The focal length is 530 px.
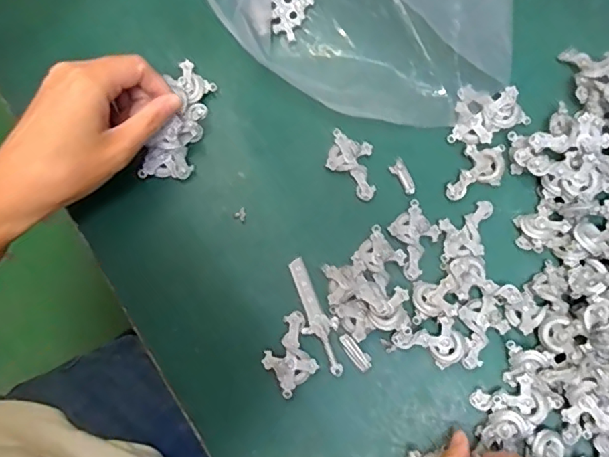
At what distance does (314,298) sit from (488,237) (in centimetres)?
12.4

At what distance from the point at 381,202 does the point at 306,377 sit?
126 millimetres

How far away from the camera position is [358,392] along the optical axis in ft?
1.100

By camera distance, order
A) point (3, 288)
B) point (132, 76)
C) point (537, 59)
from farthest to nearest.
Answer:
point (3, 288), point (537, 59), point (132, 76)

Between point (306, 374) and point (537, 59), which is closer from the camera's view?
point (306, 374)

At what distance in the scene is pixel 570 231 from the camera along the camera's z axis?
0.346m

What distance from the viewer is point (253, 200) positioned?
0.365m

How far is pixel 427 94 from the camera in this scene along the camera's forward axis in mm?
359

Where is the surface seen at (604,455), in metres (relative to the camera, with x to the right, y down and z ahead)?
(0.182, 0.138, 0.322)

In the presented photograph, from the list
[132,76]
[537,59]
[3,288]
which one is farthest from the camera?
[3,288]

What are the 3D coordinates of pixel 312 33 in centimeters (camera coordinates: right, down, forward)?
(0.6, -14.0, 38.2)

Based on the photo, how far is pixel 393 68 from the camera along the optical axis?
36.7 centimetres

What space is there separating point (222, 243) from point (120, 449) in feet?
0.602

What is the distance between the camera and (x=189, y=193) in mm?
364

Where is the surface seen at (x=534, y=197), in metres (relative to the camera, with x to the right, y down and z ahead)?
(0.158, -0.022, 0.363)

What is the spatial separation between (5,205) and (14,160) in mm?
25

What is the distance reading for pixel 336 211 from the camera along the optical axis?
14.18 inches

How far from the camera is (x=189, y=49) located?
1.275ft

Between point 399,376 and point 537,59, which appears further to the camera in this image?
point 537,59

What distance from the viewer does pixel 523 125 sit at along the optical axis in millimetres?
372

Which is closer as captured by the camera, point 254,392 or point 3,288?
point 254,392

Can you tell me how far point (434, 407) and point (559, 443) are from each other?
7.7cm

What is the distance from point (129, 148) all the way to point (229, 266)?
3.88 inches
